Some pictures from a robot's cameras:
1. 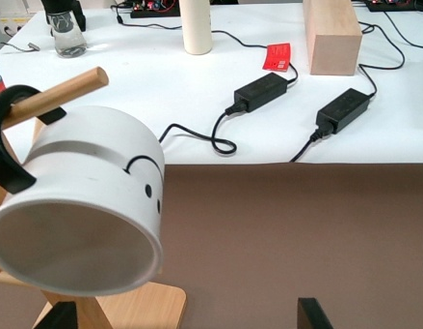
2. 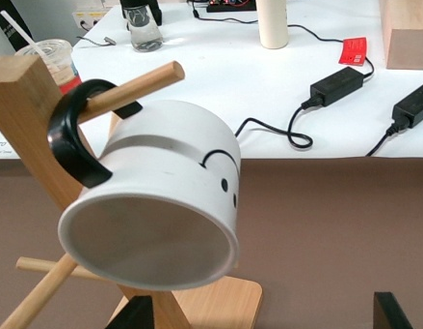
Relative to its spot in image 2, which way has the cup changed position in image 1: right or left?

left

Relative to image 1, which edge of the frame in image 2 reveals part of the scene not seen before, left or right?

left

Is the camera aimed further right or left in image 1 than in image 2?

right

